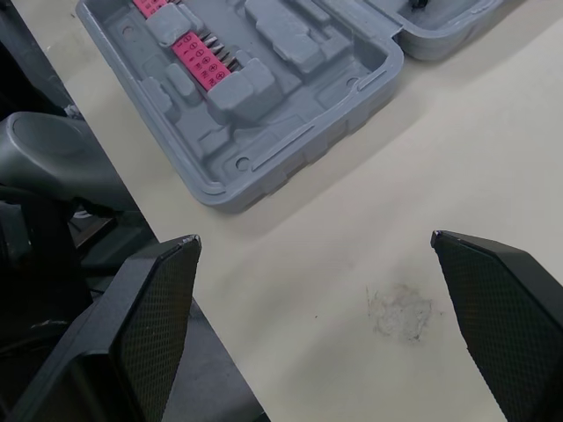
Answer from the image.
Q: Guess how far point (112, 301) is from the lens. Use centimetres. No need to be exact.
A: About 6 centimetres.
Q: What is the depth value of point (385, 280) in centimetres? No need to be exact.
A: The camera is 15 centimetres from point (385, 280).
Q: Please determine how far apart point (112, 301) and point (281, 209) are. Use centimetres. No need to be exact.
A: Around 11 centimetres, point to point.
